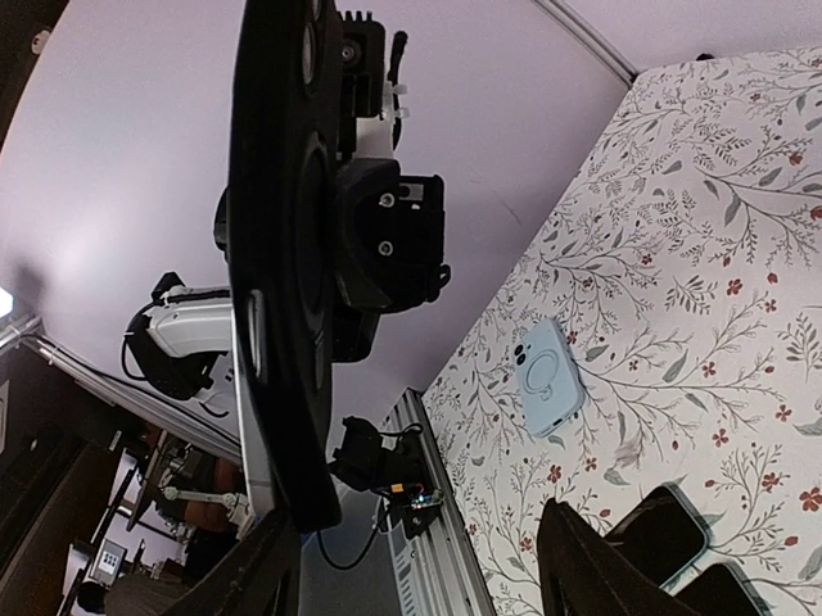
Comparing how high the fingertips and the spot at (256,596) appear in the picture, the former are higher.
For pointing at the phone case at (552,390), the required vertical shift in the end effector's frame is down.
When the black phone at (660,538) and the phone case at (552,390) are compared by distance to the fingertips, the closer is the black phone.
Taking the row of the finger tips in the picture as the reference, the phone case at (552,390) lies above it.
